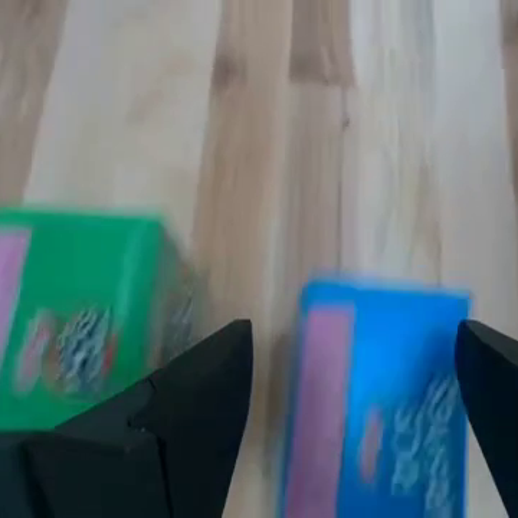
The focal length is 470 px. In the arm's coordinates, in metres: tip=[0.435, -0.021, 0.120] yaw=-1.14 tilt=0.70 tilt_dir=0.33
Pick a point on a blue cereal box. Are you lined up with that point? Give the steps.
Blue cereal box: at (376, 416)
Going straight down, the gripper lands at: (355, 341)
Gap right in the picture ≈ 0.005 m
Gap up in the picture ≈ -0.016 m
Picture right, in the arm's axes = (cos(yaw), sin(yaw)) = (cos(-1.14), sin(-1.14)) = (0.418, -0.909)
Picture up, in the arm's axes = (-sin(yaw), cos(yaw)) = (0.909, 0.418)
Move = gap right × picture right + gap up × picture up = 0.005 × (0.418, -0.909) + (-0.016) × (0.909, 0.418) = (-0.012, -0.011) m
Goal = tip + move = (0.435, -0.021) + (-0.012, -0.011) = (0.423, -0.032) m
Length of the move = √((-0.012)² + (-0.011)²) = 0.016 m
Lined up (within 0.02 m)? 0.016 < 0.02, so yes
